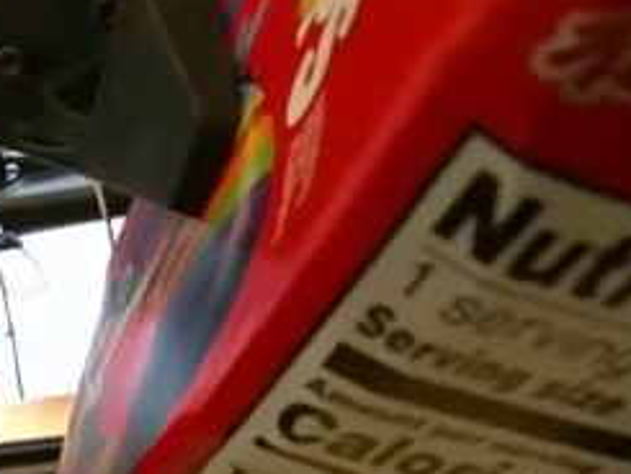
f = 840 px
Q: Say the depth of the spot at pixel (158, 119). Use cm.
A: Somewhere near 9.4 centimeters.
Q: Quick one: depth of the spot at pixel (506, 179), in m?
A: About 0.044 meters.
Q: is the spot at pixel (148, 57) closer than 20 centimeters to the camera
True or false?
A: true
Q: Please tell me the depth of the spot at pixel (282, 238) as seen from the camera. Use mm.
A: The depth is 58 millimeters.
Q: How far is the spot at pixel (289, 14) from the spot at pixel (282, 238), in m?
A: About 0.029 meters.
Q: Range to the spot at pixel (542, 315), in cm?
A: 5.1 centimeters or so.
